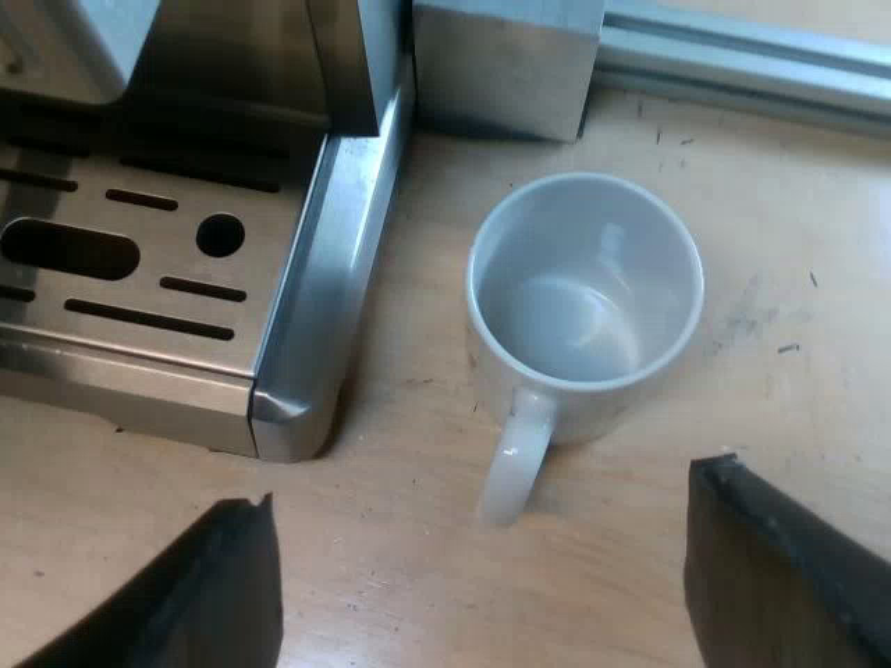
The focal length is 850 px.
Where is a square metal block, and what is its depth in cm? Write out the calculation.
Pixel: (508, 61)
Opposite edges: (416, 71), (592, 71)
Size in the image = 592 - 416 = 176 px
Physical size: about 7.7 cm
Depth = focal length * physical size / size in the image = 850 * 7.7 / 176 = 37.2 cm
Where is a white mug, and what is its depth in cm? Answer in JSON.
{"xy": [585, 299], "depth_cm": 37.4}
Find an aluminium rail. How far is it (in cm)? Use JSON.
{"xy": [752, 56], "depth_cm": 39.3}
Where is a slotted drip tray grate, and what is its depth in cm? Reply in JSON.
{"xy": [125, 256], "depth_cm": 33.8}
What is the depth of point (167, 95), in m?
0.351
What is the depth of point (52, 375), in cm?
32.2
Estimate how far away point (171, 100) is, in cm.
35.1
